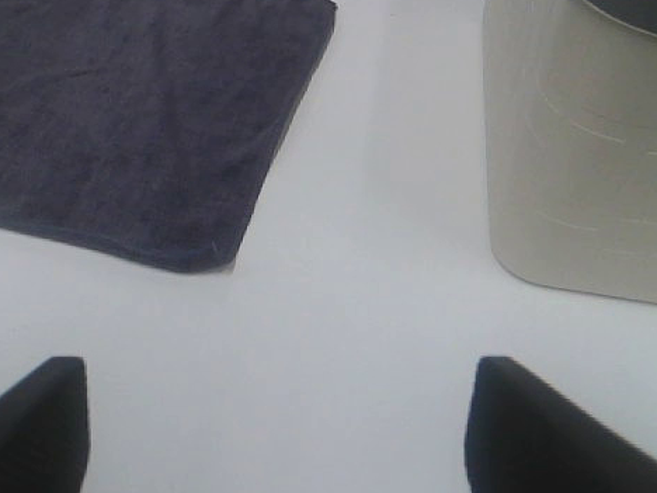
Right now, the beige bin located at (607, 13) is 26 cm from the gripper tips.
